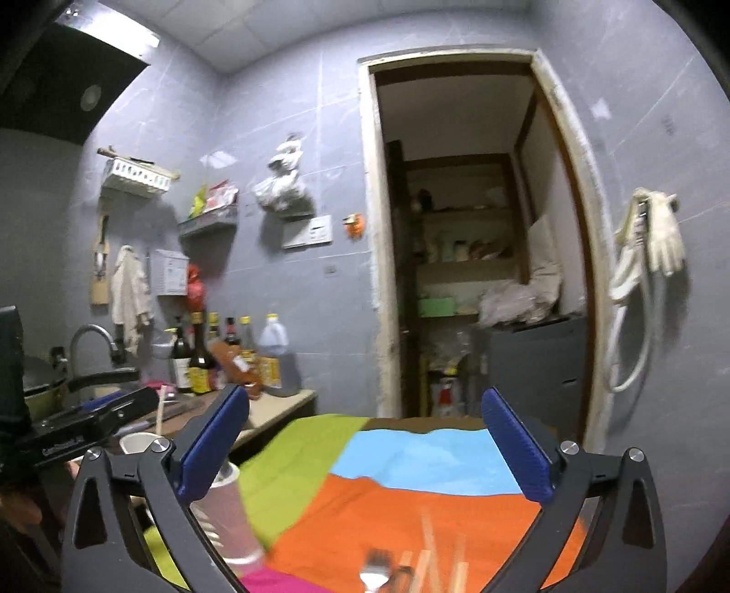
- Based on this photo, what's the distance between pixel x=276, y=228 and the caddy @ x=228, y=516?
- 34.1in
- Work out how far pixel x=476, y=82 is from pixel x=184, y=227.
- 68.0in
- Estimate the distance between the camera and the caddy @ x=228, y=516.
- 7.2in
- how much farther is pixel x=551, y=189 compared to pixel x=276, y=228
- 11.6in
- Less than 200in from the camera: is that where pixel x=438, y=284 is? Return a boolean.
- true
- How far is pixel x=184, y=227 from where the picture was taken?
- 35.6in
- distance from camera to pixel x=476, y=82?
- 46.0in
